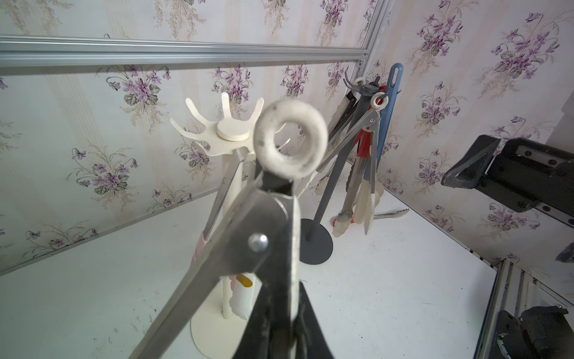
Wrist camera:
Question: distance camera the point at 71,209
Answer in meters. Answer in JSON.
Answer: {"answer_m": 0.442}

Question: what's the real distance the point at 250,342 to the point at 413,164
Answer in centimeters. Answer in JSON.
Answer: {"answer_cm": 91.5}

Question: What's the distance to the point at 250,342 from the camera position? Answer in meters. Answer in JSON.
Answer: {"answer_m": 0.062}

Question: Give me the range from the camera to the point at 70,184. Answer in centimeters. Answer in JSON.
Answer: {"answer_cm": 41.8}

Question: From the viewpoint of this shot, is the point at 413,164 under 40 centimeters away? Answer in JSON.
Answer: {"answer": false}

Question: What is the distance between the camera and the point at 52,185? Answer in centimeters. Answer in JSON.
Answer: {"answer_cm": 39.8}

